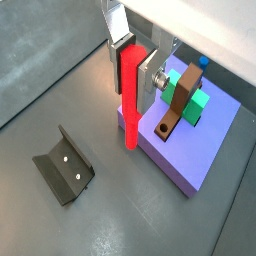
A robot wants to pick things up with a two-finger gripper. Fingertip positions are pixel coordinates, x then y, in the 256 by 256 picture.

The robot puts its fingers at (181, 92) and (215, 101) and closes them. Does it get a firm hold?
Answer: No

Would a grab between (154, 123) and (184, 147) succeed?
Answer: No

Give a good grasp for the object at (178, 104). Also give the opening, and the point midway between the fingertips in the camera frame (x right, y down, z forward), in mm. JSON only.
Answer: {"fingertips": [[174, 86], [209, 108]], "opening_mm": 84, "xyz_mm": [147, -52, 348]}

